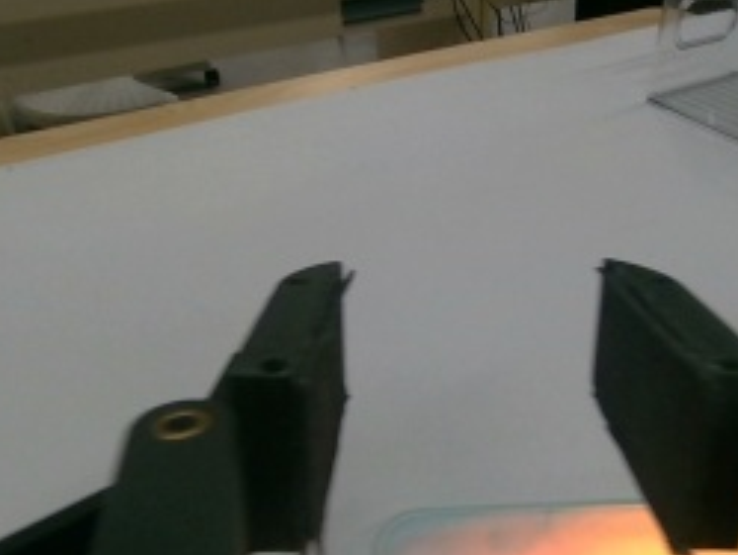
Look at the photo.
Which object has the greater depth, the point at (229,200) or the point at (327,550)?

The point at (229,200)

For my depth test, please say which of the point at (499,87) and the point at (721,425) is the farther object.

The point at (499,87)

What margin of depth does the point at (689,283) have over the point at (692,402) (cm)?

17.2 cm

The point at (99,69) is how far from the camera (cm)?

134.3 cm

